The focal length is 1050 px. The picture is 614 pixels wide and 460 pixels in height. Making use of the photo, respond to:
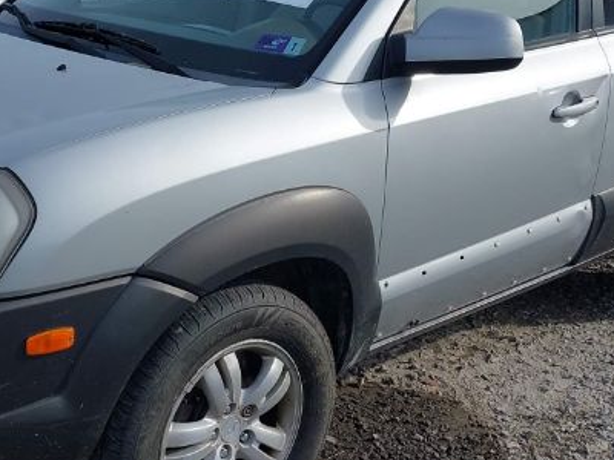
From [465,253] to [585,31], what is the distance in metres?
0.94

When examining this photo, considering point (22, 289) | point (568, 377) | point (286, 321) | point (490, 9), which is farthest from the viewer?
point (568, 377)

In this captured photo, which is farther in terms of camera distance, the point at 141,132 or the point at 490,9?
the point at 490,9

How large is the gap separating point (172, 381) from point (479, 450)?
137 centimetres

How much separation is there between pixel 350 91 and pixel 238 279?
60cm

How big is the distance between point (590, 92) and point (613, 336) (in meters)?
1.28

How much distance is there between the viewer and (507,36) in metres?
2.79

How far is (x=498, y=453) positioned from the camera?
342cm

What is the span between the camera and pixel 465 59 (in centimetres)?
277

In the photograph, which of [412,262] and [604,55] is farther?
[604,55]

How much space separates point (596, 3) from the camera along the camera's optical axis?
3.66 meters

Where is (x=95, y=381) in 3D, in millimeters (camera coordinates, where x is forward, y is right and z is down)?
(2275, -460, 329)

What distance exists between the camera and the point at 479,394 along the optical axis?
12.4ft

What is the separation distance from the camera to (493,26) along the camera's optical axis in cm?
279

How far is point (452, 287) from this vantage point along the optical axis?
3.25m

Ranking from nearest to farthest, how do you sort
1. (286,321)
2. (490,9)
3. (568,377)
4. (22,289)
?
(22,289) < (286,321) < (490,9) < (568,377)

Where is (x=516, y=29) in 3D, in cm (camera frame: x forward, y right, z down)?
(282, 55, -53)

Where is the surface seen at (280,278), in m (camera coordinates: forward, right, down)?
(2.78, -0.07, 0.13)

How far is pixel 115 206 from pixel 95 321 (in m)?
0.25

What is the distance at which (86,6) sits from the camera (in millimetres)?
3385

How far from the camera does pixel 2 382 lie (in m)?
2.17

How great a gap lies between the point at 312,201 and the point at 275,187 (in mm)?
116
